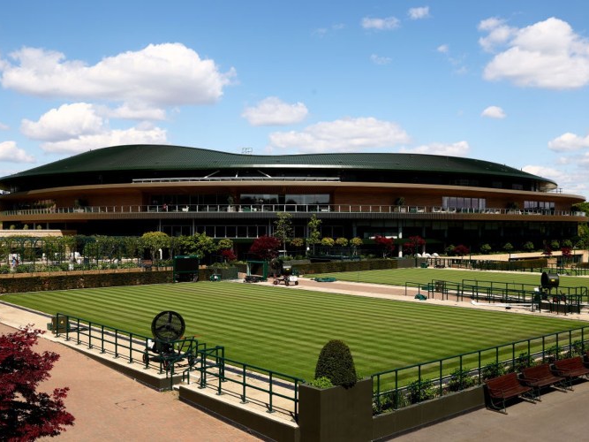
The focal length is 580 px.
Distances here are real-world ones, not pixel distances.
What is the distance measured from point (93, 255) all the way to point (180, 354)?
1777 inches

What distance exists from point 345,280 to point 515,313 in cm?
2563

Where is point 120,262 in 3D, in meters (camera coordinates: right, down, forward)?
(-18.88, 4.47, 63.22)

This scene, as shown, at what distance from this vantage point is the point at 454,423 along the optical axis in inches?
684

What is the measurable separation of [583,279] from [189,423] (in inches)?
2276

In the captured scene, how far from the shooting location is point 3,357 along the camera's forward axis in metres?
11.6

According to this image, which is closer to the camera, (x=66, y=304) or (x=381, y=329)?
(x=381, y=329)

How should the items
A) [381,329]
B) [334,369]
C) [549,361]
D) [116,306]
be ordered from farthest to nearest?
[116,306] → [381,329] → [549,361] → [334,369]

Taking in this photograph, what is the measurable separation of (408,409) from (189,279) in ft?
152

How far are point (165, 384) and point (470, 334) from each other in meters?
17.0

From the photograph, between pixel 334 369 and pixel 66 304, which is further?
pixel 66 304

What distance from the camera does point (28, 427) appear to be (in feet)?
37.7

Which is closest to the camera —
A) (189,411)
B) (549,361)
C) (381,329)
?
(189,411)

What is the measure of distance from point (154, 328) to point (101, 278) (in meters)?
35.6

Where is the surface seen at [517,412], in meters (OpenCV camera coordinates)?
(7.07, 6.05, 18.32)

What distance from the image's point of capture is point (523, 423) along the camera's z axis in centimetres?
1718

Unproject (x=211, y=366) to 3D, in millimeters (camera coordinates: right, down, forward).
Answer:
(-2775, 4861, 19445)

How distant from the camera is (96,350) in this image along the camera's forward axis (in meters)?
25.3

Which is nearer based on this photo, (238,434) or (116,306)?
(238,434)

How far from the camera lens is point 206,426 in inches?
660

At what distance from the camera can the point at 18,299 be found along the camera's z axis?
1803 inches

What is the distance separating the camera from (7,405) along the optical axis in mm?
11343

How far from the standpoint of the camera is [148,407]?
18.5 meters
